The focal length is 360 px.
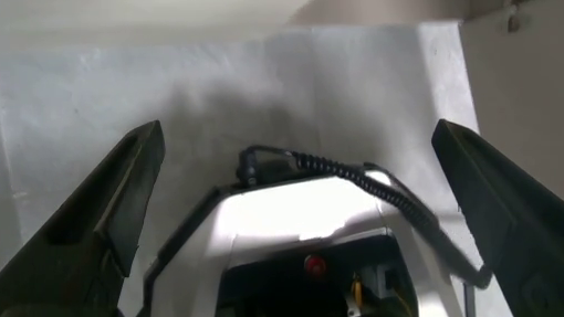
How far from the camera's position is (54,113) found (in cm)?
59.2

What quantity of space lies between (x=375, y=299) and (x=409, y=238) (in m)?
0.114

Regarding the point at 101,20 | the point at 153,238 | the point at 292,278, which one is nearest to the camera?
the point at 101,20

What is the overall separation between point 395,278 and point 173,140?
446 mm

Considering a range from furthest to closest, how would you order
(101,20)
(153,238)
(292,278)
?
1. (153,238)
2. (292,278)
3. (101,20)

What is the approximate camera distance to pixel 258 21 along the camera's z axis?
0.408 m

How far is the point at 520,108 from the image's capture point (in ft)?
2.049

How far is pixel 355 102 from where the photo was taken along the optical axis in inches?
29.45

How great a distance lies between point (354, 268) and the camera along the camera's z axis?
0.533 meters

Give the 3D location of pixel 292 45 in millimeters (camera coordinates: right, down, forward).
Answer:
(19, -215, 681)

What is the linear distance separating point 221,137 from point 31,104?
0.323m

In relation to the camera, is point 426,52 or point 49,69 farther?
point 426,52

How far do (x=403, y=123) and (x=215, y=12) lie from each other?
0.558 meters

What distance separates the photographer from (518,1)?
0.567 metres

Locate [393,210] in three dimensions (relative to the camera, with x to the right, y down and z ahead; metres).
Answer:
(0.162, 0.076, 0.530)

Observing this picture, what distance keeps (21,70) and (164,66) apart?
0.737 ft

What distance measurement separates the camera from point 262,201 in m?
0.478

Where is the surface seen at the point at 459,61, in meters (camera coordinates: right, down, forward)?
(0.400, -0.220, 0.808)

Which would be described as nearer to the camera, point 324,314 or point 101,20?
point 101,20

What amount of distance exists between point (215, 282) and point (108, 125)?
1.124 feet

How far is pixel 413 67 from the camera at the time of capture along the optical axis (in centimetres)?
77.3

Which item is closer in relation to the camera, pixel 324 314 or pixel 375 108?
pixel 324 314

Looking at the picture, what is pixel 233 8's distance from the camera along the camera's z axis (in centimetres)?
34.4
